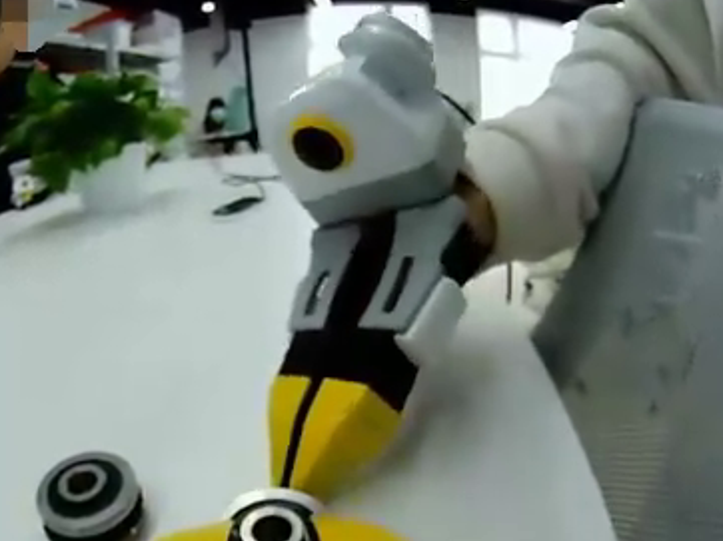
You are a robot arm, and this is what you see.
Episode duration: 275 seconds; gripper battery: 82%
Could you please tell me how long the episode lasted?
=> The episode lasted 275 seconds.
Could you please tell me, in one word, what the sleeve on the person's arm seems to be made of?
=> Fabric
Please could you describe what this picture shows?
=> A person in a light-coloured sleeve holds a grey, black and yellow gripper-like device over a white table, with a round grey and black object and a potted plant also on the table.
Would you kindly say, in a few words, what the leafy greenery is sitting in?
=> A white pot
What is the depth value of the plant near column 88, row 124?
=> 58.4 centimetres
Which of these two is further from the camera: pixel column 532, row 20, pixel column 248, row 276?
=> pixel column 532, row 20
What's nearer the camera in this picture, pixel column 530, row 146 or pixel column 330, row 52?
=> pixel column 530, row 146
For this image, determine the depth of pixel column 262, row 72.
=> 471.1 centimetres
